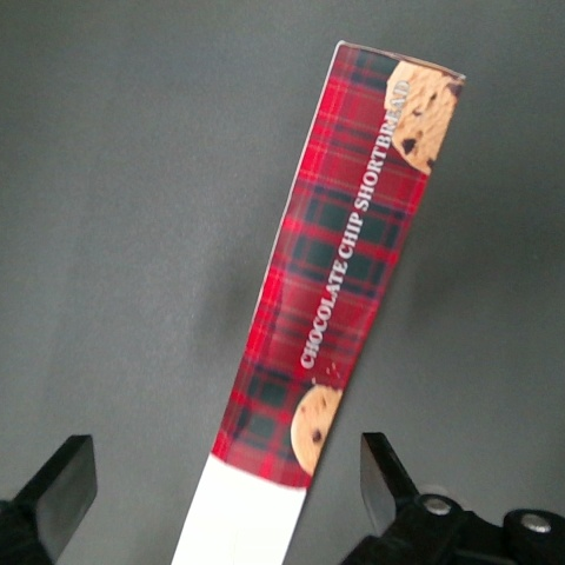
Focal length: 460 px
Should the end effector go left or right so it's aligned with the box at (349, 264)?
Right.
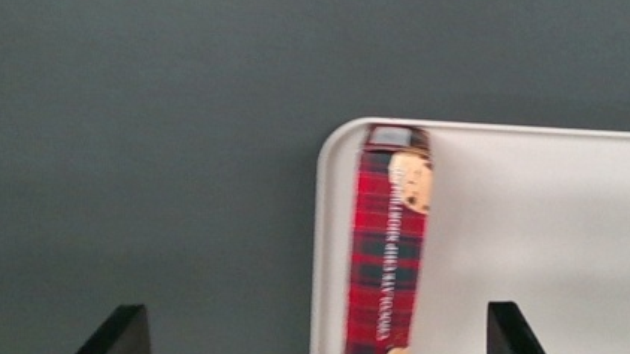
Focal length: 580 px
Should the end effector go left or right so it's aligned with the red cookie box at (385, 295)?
Right.
